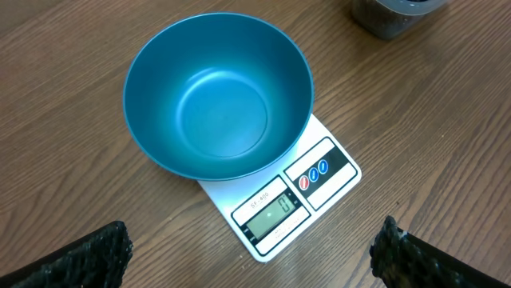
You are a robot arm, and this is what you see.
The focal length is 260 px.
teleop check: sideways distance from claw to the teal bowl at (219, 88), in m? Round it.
Left 0.04 metres.
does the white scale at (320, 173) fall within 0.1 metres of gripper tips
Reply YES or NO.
NO.
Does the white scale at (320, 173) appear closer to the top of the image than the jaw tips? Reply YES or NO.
YES.
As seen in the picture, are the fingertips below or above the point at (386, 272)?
Above.
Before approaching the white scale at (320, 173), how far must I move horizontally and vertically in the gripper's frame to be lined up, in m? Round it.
Right 0.07 metres and down 0.08 metres.
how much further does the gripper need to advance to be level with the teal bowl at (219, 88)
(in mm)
Approx. 227 millimetres.
